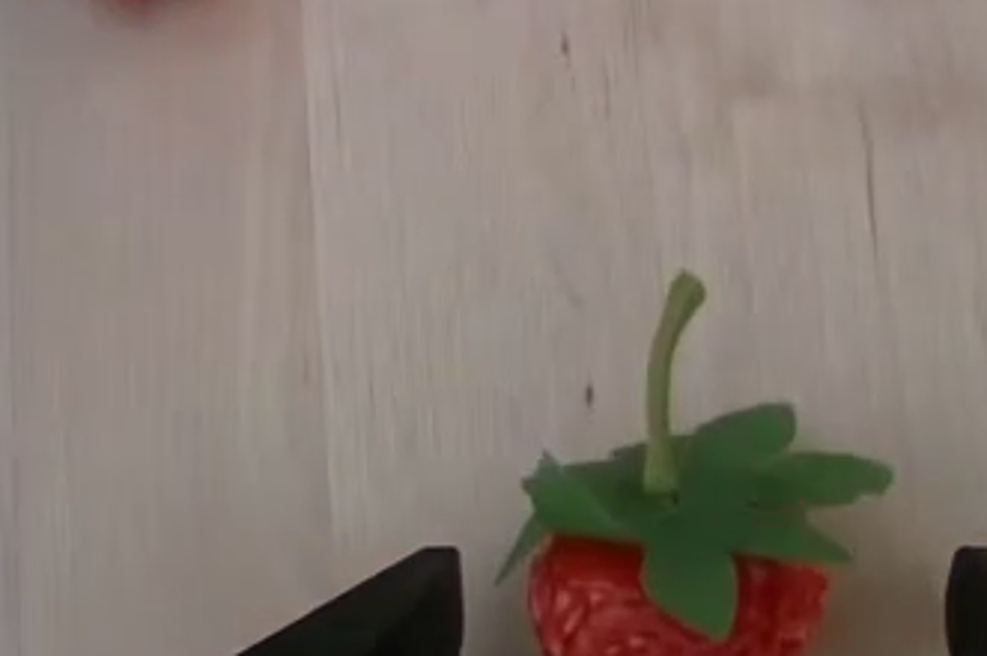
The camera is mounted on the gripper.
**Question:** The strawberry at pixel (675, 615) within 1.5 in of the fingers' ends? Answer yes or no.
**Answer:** yes

